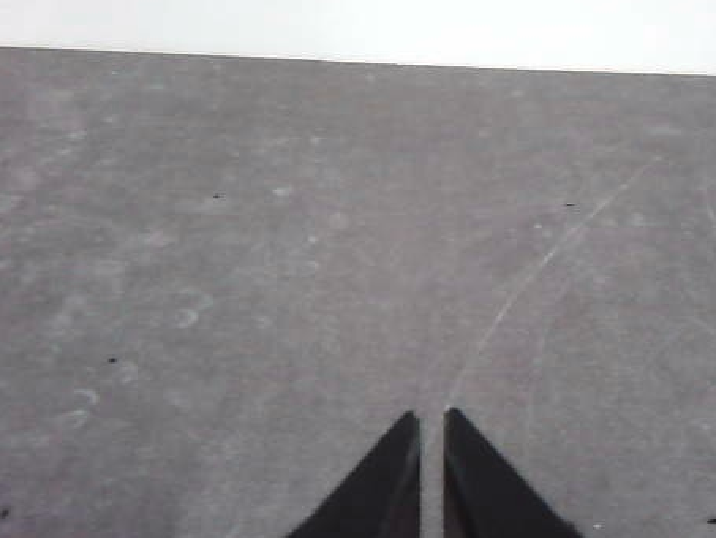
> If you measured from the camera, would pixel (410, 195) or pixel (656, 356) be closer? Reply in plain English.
Pixel (656, 356) is closer.
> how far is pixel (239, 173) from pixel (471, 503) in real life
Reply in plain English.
Close to 41.9cm.
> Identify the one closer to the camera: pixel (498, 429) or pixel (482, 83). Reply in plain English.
Pixel (498, 429) is nearer.
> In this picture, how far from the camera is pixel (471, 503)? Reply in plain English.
It's roughly 8.8cm from the lens.
